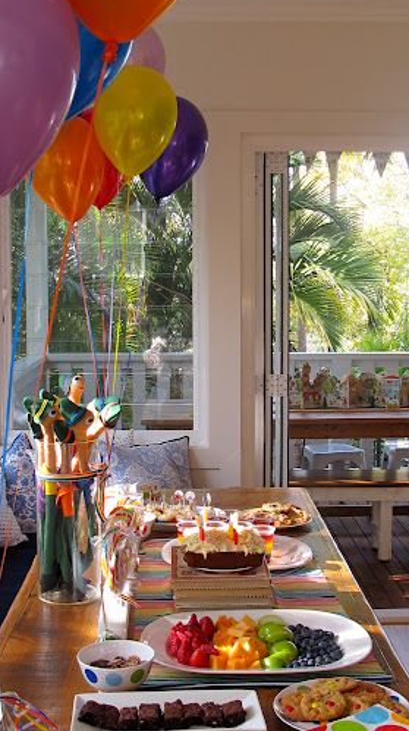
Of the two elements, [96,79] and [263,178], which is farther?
[263,178]

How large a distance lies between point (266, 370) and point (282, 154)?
36.6 inches

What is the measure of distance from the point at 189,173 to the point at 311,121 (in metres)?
1.41

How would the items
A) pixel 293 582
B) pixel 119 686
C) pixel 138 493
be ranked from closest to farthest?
pixel 119 686
pixel 293 582
pixel 138 493

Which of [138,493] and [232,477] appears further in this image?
[232,477]

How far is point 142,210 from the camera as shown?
13.9 ft

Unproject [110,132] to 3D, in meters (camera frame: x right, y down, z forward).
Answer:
(-0.21, -0.53, 2.21)

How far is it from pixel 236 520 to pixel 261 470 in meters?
1.70

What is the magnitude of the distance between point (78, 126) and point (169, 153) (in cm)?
48

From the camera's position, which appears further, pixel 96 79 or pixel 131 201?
pixel 131 201

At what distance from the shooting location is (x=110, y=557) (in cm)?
188

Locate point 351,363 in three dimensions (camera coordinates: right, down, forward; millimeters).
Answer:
(969, -16, 6526)

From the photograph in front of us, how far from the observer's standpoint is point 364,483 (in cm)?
502

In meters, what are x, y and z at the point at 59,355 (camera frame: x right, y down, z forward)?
(-0.63, -0.04, 4.26)

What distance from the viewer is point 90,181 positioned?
2.37 m

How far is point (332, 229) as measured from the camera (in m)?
7.77

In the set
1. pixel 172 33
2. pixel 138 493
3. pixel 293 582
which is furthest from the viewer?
pixel 172 33

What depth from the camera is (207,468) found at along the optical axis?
4.23m

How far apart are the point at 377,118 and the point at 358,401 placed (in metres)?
2.36

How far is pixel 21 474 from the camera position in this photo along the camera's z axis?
3.64m

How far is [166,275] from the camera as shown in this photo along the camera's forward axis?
13.9ft

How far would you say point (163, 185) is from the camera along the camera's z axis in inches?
111

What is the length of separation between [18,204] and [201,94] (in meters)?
0.91
